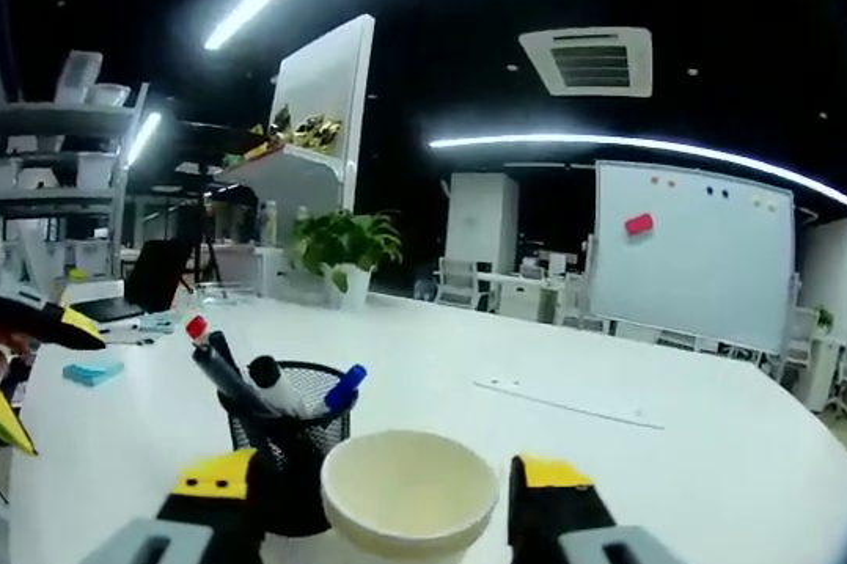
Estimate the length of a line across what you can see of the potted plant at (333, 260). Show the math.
Actual span ≈ 33.2 cm
Edges: (297, 260), (399, 260)
Span in the image = 399 − 297 = 102 px
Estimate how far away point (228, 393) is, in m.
0.15
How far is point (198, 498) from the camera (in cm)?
6.3
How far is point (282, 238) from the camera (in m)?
1.36
